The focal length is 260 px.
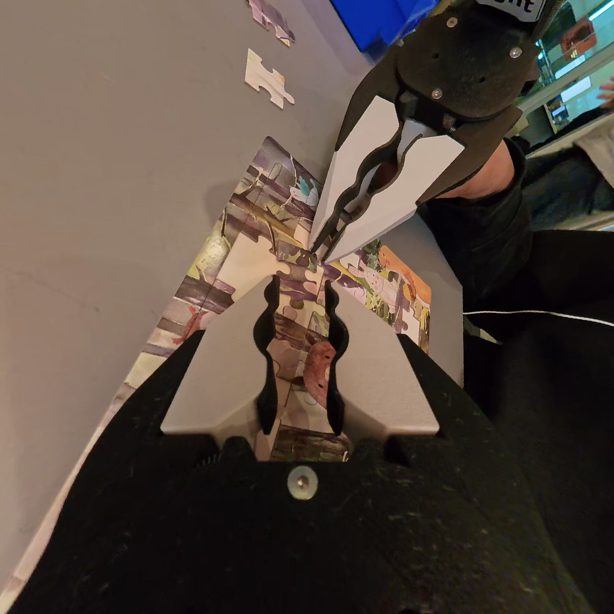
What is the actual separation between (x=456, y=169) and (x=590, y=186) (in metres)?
1.044

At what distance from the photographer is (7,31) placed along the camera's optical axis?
103 millimetres

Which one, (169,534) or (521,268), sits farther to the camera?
(521,268)

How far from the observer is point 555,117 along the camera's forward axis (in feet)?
11.777

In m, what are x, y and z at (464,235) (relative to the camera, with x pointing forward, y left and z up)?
(0.284, -0.174, 0.079)

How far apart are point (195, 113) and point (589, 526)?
1.203ft

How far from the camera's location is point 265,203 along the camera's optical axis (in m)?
0.166

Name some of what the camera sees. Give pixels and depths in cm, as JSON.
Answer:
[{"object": "blue bin", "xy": [372, 19], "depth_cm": 27.9}, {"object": "jigsaw board", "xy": [212, 289], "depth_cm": 13.2}]

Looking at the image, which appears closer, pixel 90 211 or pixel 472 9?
pixel 90 211

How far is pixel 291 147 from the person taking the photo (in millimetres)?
193

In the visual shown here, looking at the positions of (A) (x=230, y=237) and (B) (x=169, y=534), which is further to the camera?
(A) (x=230, y=237)

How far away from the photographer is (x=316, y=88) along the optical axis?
0.759 feet

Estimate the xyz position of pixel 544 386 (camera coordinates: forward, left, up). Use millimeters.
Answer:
(237, -218, -73)

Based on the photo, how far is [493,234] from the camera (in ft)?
0.895

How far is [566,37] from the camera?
3.441 metres

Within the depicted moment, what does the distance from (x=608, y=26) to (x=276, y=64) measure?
5914 millimetres

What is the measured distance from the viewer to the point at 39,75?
107 millimetres

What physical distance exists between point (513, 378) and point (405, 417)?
0.848ft
